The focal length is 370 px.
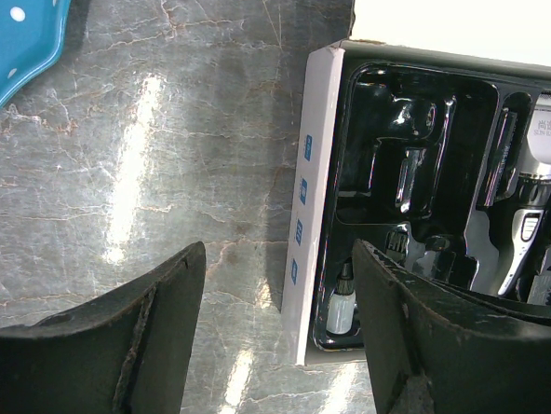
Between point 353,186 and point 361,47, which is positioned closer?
point 361,47

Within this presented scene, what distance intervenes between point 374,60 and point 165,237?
0.18m

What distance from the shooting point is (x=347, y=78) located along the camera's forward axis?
19.9 cm

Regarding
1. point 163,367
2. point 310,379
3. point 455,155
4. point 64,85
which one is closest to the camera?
point 163,367

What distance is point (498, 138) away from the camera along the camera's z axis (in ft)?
0.78

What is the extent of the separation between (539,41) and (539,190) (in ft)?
0.34

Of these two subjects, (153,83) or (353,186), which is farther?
(353,186)

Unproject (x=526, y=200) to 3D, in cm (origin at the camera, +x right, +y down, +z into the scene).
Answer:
(18.2, -0.5, 25.8)

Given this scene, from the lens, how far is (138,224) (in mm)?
261

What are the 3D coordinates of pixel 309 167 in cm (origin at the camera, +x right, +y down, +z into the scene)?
(2.1, -2.5, 22.7)

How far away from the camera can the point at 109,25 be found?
219mm

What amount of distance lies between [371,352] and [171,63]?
0.20 meters

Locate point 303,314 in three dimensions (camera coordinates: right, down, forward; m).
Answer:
(0.019, 0.070, 0.238)

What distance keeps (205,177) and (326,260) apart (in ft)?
0.33

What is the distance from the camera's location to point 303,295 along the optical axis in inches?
9.16

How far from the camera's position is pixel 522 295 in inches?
11.64

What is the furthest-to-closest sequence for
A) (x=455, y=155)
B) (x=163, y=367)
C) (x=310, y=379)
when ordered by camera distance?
(x=310, y=379) → (x=455, y=155) → (x=163, y=367)

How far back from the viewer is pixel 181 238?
27.0 centimetres

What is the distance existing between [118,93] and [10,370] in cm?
21.6

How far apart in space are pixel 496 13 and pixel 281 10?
0.13 metres

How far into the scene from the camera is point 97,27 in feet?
0.72

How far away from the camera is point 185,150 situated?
0.25 metres

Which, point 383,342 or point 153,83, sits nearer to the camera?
point 383,342
